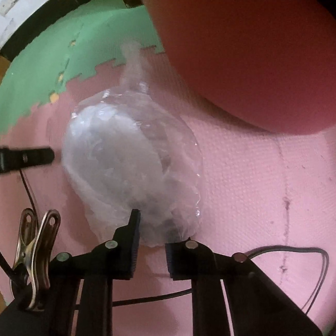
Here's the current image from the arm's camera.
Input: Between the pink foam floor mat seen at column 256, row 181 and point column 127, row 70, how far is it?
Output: Approx. 19.2 centimetres.
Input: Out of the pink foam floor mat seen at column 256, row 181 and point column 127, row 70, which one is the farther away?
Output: Point column 127, row 70.
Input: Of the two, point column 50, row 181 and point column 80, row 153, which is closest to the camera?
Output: Point column 80, row 153.
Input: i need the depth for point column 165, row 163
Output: Approx. 13.0 centimetres.
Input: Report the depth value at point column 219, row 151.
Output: Approx. 13.8 centimetres.
